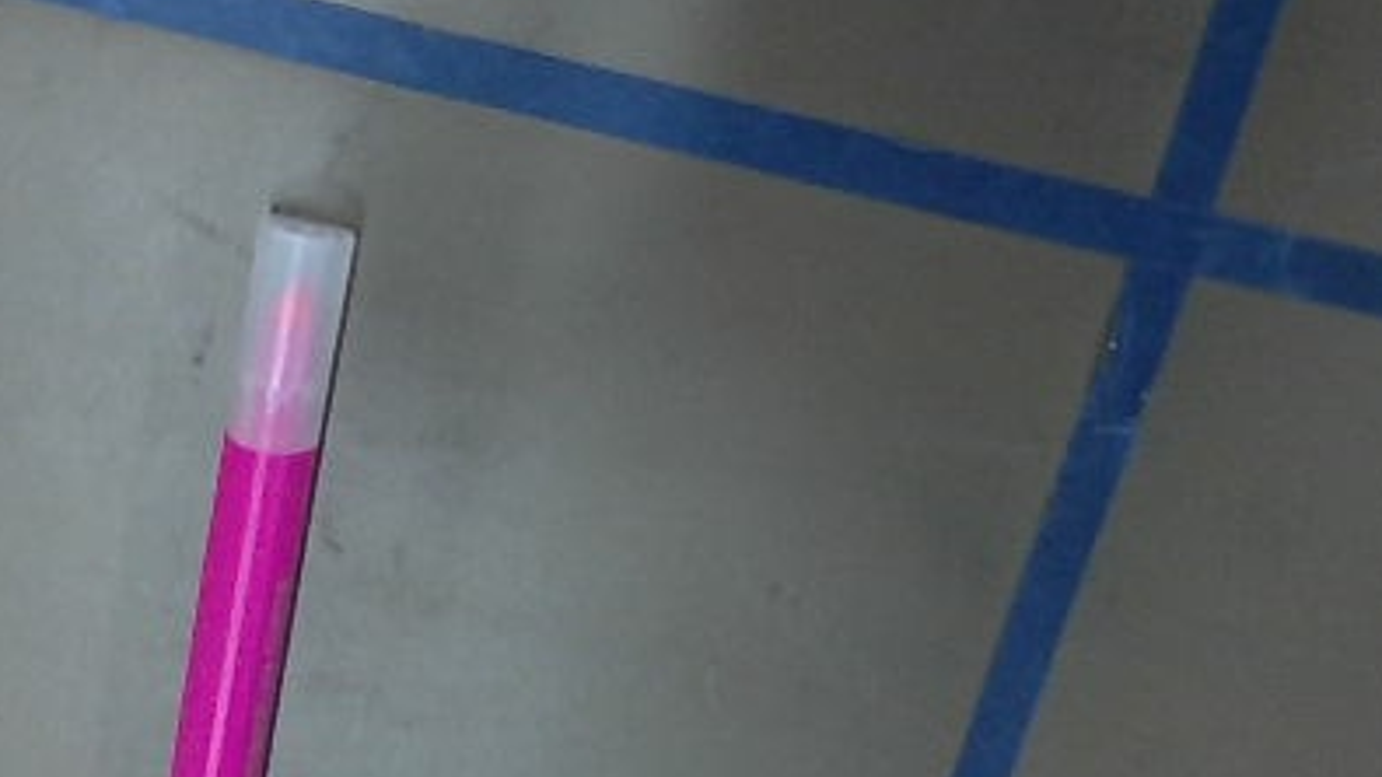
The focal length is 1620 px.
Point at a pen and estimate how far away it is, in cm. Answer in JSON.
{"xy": [243, 631], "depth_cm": 27.1}
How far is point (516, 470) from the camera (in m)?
0.27
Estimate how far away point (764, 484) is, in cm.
27.0
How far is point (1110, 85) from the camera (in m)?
0.25
